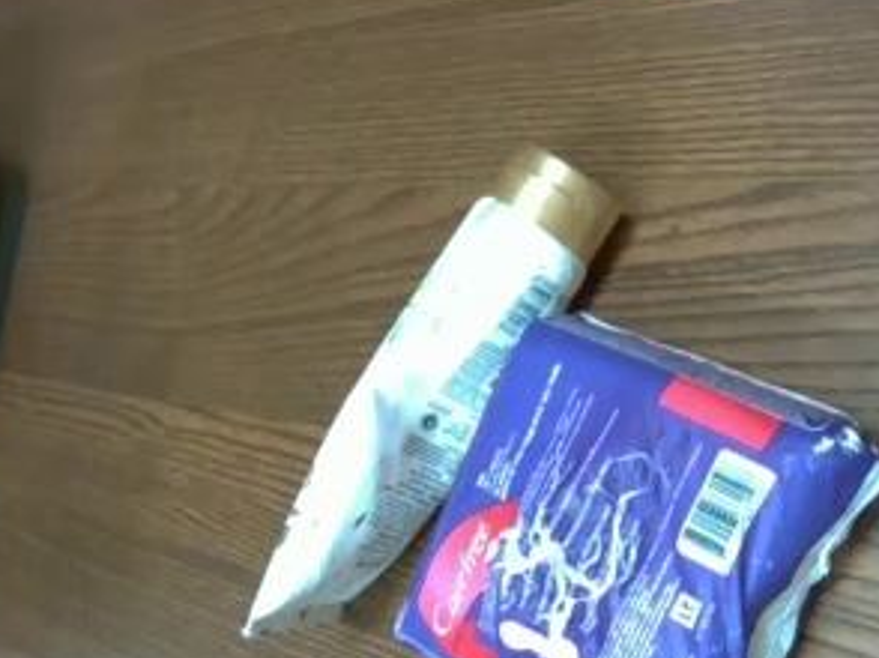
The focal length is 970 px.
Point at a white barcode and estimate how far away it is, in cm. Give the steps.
Location: (736, 489)
Edges: (700, 559), (749, 460)
Apparent size = √((749 - 700)² + (559 - 460)²) = 110 px
Physical size ≈ 3.2 cm
Depth = focal length × physical size / apparent size = 970 × 3.2 / 110 = 28.2 cm
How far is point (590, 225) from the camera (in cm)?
36.6
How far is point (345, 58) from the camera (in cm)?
49.8
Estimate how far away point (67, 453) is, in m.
0.578
